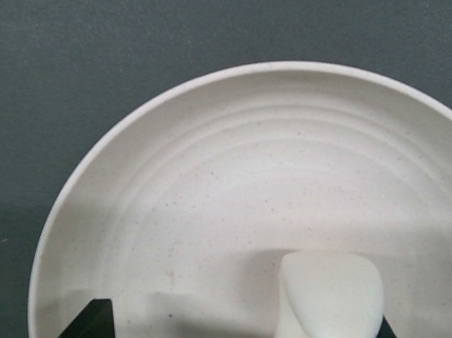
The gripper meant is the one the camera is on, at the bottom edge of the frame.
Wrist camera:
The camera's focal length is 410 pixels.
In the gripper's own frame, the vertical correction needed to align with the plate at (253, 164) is 2.5 in up.
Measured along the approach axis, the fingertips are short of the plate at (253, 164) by 0.5 in.
